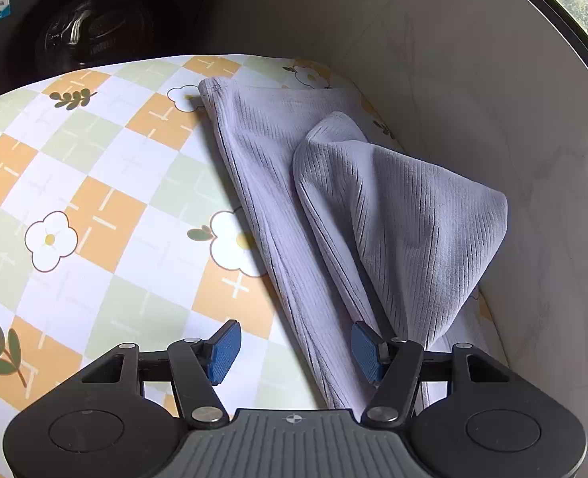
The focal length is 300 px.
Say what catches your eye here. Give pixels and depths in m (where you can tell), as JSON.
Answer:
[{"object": "grey wall", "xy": [500, 85], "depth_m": 0.243}, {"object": "washing machine", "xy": [82, 22]}, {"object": "pale lilac ribbed pants", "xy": [341, 208], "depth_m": 0.230}]

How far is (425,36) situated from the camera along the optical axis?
0.936 ft

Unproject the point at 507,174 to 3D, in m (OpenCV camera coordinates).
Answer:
(0.244, -0.078, 0.276)

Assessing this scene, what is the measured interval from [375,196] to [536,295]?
10.53 inches

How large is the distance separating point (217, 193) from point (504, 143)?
1.009 feet

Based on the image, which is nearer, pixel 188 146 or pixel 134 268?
pixel 134 268

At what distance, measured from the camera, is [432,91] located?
0.313 metres

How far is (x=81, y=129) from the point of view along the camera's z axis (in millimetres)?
169

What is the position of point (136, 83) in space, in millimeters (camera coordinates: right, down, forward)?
(-136, -136, 208)

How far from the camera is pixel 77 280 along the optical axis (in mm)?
139

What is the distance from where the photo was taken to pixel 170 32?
0.566m

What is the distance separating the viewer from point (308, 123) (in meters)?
0.285

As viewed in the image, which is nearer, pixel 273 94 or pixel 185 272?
pixel 185 272

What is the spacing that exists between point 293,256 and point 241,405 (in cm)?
10.6

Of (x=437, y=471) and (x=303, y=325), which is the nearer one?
(x=437, y=471)

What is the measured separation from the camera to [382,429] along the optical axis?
0.053 m

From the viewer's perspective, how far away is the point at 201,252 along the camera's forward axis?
0.599ft

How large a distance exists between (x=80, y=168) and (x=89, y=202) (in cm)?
2.8
